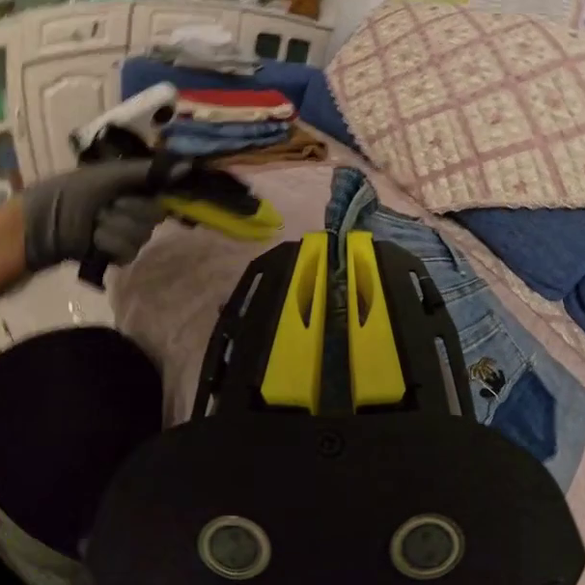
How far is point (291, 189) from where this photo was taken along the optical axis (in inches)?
21.06

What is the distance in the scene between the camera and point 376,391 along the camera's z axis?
0.06 metres

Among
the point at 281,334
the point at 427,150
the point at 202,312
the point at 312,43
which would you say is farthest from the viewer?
the point at 312,43

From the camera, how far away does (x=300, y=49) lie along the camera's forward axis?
105.7cm

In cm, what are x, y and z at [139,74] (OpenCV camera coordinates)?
(-54.8, -65.2, 63.4)

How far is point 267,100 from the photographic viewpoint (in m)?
0.65

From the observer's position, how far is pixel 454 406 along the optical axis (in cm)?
5.9

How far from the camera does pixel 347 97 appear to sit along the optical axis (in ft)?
2.22

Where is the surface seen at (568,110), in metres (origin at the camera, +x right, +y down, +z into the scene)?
(0.557, -0.353, 0.268)

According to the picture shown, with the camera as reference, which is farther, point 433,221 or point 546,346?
point 433,221

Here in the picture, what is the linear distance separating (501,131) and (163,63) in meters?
1.01

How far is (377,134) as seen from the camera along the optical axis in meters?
0.62

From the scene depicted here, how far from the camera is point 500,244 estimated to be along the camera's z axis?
46.0cm

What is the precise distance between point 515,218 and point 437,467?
1.918 ft

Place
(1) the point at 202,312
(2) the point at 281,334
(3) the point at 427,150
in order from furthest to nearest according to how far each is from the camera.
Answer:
(3) the point at 427,150
(1) the point at 202,312
(2) the point at 281,334

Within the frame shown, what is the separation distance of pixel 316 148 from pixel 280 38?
0.94 metres

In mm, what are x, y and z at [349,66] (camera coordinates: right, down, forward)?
(159, -746, 679)

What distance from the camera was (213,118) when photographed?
1.815 feet

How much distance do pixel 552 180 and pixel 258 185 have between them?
24.14 inches

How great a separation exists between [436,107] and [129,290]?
2.394 feet

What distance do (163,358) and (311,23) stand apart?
5.250 ft

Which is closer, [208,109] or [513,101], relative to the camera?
[513,101]
